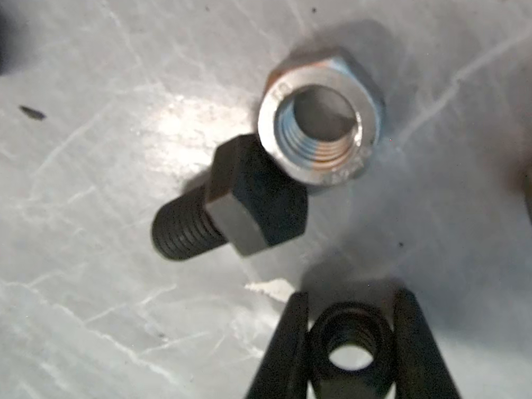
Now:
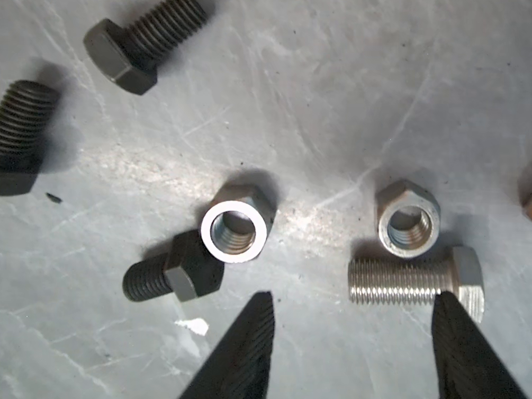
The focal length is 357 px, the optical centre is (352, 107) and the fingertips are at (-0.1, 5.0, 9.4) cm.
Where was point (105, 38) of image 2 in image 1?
out of view
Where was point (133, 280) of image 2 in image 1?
[165, 227]
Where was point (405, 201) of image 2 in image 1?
out of view
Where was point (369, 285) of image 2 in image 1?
out of view
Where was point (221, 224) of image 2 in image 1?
[291, 121]
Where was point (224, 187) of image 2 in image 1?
[289, 57]
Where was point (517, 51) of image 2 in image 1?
out of view
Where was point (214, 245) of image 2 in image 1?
[285, 155]
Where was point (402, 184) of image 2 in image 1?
out of view
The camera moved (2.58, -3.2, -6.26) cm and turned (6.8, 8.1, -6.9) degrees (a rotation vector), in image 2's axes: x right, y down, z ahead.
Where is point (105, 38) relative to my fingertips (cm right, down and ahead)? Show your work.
In image 1: out of view, so can't triangulate
Depth by eye ≈ 10.7 cm
Right of the camera ≈ -7.4 cm
Down from the camera ≈ -1.9 cm
Offset = (right, down, depth) − fingertips = (-7.4, -1.9, 10.7) − (-0.1, 5.0, 9.4) = (-7.3, -6.9, 1.3) cm
Is that point where the fingertips would close? no
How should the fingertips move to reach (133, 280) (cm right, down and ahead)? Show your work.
In image 1: (165, 227)
Lens distortion: small
Without the rotation = (165, 227) rotated by (-6.8, -8.1, 6.9) degrees = (65, 260)
Disparity in x = 65 − 133 = -68 px
Pixels from centre = 65 − 352 = -287 px
Depth = (focal length × move right − pixels from centre × move ahead) / disparity = (357 × 2.58 − (-287) × (-6.26)) / (-68) = (921.06 − 1796.62) / (-68) = -875.56 / (-68) = 12.9 cm
Right of the camera ≈ -7.9 cm
Down from the camera ≈ 5.9 cm
Offset = (right, down, depth) − fingertips = (-7.9, 5.9, 12.9) − (-0.1, 5.0, 9.4) = (-7.8, 0.9, 3.5) cm
Is that point where the fingertips would close? no
